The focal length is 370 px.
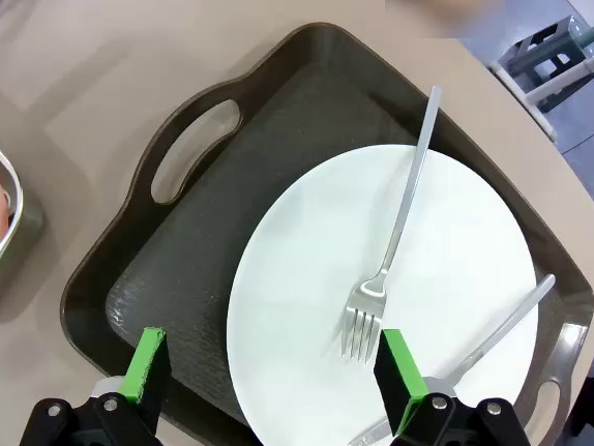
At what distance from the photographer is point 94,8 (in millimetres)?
245

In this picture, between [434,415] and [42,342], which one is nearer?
[434,415]

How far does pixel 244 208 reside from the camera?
0.25 meters

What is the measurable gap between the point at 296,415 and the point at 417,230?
15.8 cm

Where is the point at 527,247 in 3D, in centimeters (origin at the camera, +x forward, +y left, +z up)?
(28.6, -20.3, -2.1)

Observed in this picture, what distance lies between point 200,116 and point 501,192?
254 mm

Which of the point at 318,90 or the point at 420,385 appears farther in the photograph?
the point at 318,90

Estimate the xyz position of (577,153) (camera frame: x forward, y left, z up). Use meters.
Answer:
(1.555, -1.481, 0.372)

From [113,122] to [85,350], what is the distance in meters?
0.16

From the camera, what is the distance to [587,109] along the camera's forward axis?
5.397ft

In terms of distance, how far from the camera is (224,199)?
0.814ft

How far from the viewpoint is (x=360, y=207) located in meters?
0.26

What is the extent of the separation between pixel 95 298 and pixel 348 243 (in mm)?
174

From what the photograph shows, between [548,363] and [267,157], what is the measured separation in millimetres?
333

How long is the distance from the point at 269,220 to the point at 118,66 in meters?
0.17

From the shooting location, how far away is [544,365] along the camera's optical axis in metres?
0.29

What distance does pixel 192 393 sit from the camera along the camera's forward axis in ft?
0.73

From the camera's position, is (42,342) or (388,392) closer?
(388,392)

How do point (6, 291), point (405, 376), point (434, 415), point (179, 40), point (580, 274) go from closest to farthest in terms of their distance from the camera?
point (434, 415) < point (405, 376) < point (6, 291) < point (179, 40) < point (580, 274)

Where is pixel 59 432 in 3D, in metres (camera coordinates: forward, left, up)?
(0.069, 0.059, -0.052)

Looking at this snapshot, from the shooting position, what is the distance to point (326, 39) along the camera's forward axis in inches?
10.49

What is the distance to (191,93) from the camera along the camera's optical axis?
0.832 feet

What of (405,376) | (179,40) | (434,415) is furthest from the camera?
(179,40)
